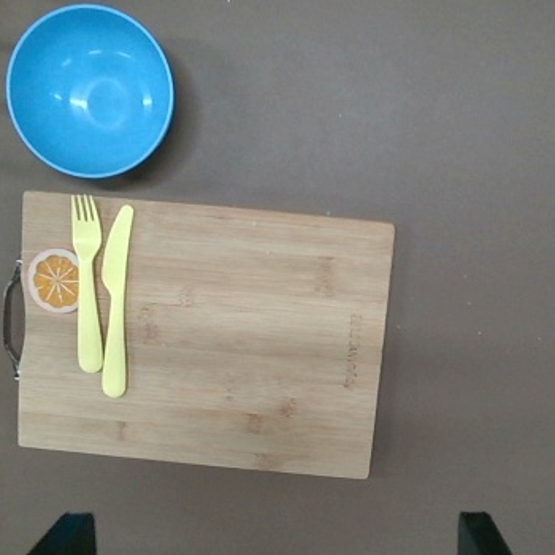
(1) the orange how wide
In centimetres, please.
Solution: The estimated width of the orange is 4.5 cm.
(2) How far does the wooden cutting board lie from the point of view of this shot in centimetres?
Solution: In camera coordinates, the wooden cutting board has a depth of 55.0 cm.
(3) Now find how far the orange at (53,271) is from the wooden cutting board at (257,306). In centimetres, please.
Solution: The vector from the wooden cutting board at (257,306) to the orange at (53,271) has a length of 18.5 cm.
